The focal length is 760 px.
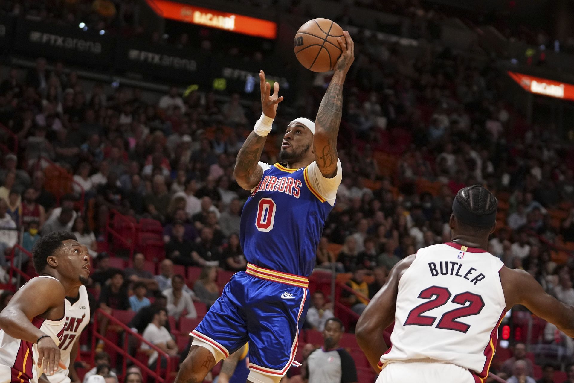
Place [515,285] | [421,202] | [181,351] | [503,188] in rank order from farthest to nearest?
[503,188]
[421,202]
[181,351]
[515,285]

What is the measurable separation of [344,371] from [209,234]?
4.14 meters

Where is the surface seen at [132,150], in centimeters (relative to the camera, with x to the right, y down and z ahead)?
(-288, -76, 1421)

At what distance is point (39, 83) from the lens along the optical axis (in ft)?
50.7

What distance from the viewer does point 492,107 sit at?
23031 mm

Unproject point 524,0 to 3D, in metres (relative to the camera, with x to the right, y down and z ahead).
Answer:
(8.80, -7.07, 28.11)

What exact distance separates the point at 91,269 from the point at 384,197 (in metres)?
7.03

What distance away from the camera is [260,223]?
17.1 ft

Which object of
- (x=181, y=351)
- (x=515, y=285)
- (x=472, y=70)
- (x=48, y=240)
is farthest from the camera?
(x=472, y=70)

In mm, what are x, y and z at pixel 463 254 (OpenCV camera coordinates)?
(851, 301, 3652)

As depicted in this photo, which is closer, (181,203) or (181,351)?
(181,351)

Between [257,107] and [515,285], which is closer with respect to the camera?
[515,285]

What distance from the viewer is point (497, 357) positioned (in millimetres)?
12219

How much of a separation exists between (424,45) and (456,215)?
69.6ft

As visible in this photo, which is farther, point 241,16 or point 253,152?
point 241,16

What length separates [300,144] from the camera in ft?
18.2

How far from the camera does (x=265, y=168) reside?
553 centimetres

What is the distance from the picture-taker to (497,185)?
791 inches

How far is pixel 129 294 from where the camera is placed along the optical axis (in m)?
10.7

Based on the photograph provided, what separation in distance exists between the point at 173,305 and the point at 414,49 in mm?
15616

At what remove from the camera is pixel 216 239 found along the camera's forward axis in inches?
499

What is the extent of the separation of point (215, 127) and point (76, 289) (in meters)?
12.4

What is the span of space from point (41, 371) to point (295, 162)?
2.28 meters
